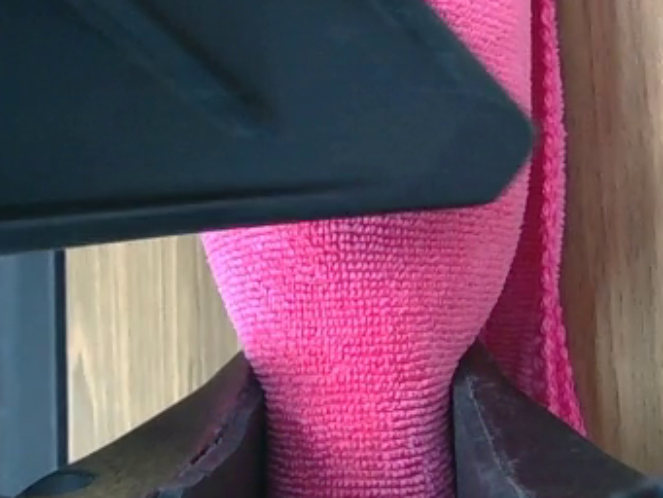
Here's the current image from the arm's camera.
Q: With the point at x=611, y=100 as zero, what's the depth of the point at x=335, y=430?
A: -2.3 cm
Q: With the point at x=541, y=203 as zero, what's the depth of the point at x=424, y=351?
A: -2.8 cm
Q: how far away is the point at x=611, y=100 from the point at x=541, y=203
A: 2.1 cm
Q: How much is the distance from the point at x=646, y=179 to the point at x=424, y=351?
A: 4.9 cm
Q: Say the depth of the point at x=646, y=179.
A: 12.0 cm
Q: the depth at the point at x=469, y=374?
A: 11.1 cm
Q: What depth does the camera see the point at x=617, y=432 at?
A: 12.7 cm
